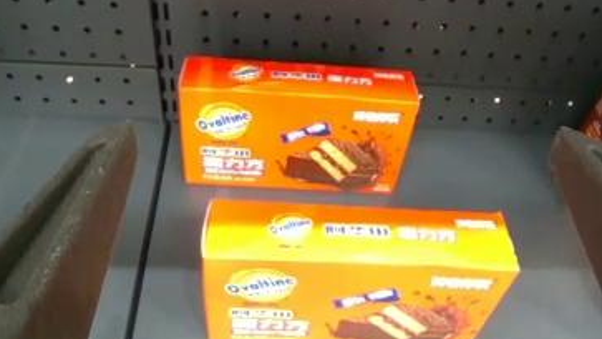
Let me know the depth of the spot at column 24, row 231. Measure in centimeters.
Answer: 8.7
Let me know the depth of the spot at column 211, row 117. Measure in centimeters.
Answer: 40.9
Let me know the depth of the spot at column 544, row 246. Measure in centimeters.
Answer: 44.6
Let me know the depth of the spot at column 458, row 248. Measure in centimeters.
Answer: 30.6
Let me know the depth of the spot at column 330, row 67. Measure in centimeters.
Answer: 41.5
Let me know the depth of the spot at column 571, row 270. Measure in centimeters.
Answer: 43.2
